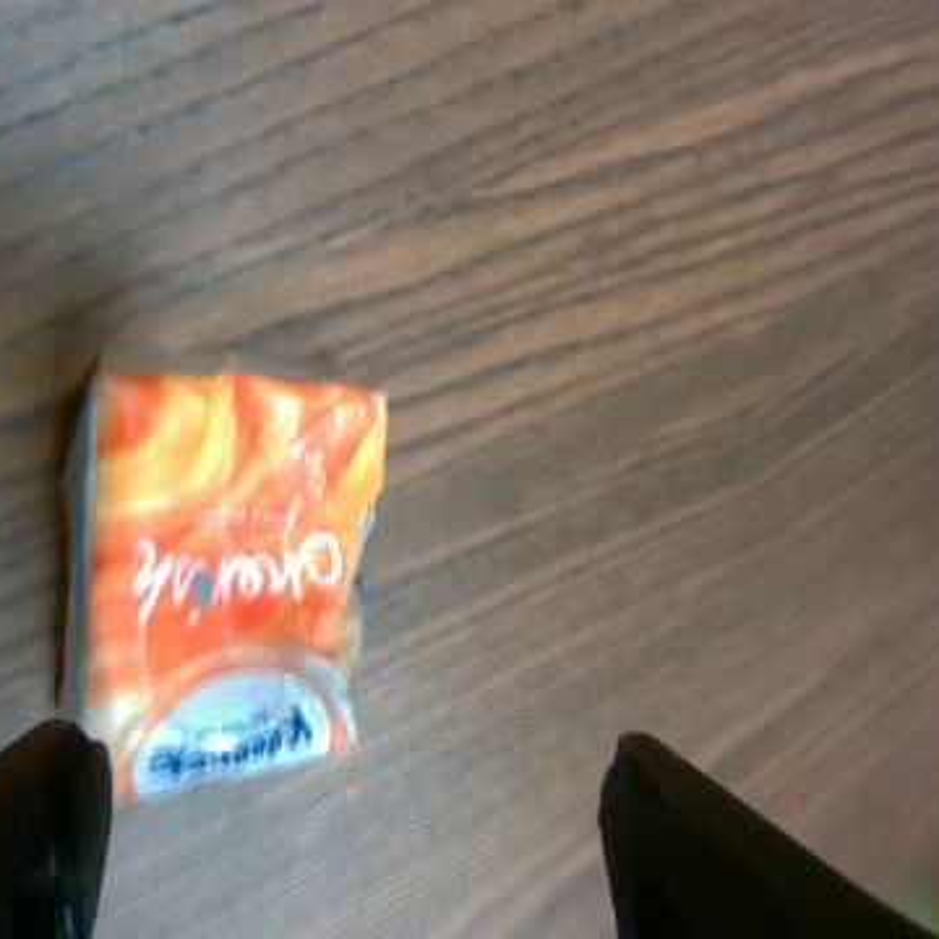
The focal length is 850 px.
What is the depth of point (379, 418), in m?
0.150
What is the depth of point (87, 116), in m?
0.143
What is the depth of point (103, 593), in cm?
13.4
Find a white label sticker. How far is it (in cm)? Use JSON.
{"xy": [246, 729], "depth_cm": 14.6}
